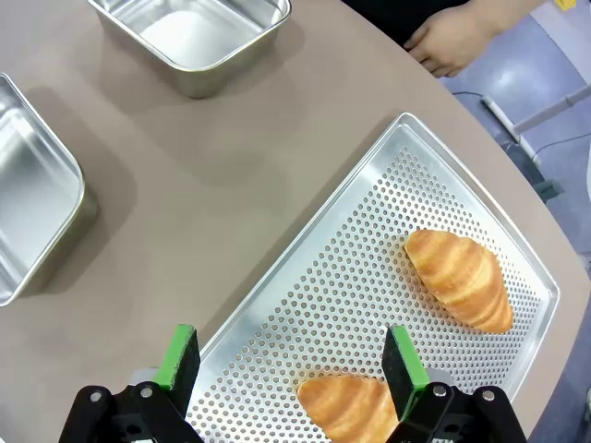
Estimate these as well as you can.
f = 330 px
Q: Please tell me the depth of the perforated tray at (305, 278) as seen from the camera.
A: Approx. 26.7 cm.
Q: For this photo, is the spot at (562, 270) or the spot at (512, 121) closer to the camera?
A: The spot at (562, 270).
Q: How far does the spot at (367, 387) lie from the point of view of this shot?
A: Approx. 23.0 cm.
Q: Estimate how far from the lens the spot at (462, 426) is.
A: Approx. 7.9 cm.
Q: From the camera, how far is the spot at (193, 114)?
A: Approx. 26.9 cm.
